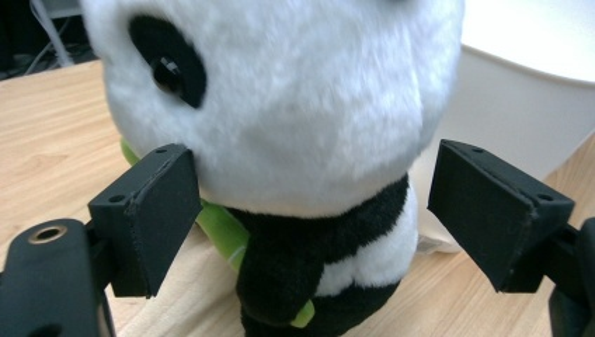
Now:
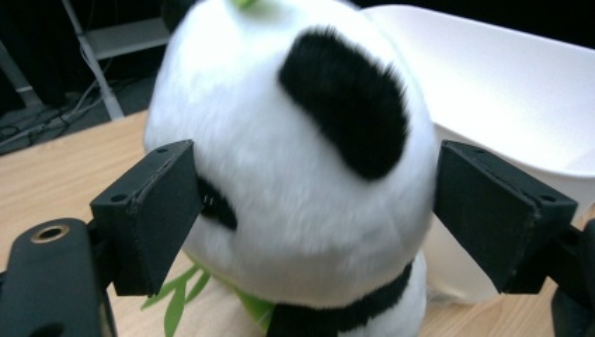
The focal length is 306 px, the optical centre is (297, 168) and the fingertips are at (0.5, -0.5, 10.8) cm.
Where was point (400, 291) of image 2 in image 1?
[394, 217]
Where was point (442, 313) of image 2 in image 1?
[425, 263]
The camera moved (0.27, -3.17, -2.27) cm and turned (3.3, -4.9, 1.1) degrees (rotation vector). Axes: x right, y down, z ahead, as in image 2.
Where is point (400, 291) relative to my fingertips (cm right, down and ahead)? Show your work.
Same point in image 1: (394, 217)
Lens distortion: small
Corrected for the turn = (394, 217) rotated by (-3.3, 4.9, -1.1) degrees = (426, 235)
Parallax in y = 235 − 291 = -56 px
Pixels from centre = 235 − 168 = 67 px
Depth = (focal length × move down − pixels from centre × move ahead) / parallax = (306 × (-3.17) − 67 × (-2.27)) / (-56) = (-970.02 − (-152.09)) / (-56) = -817.93 / (-56) = 14.6 cm
Right of the camera = (x − centre x) × depth / focal length = (400 − 297) × 14.6 / 306 = 4.9 cm
Down from the camera = (y − centre y) × depth / focal length = (291 − 168) × 14.6 / 306 = 5.9 cm
Offset = (right, down, depth) − fingertips = (4.9, 5.9, 14.6) − (0.5, -0.5, 10.8) = (4.4, 6.4, 3.8) cm
Between the fingers? no
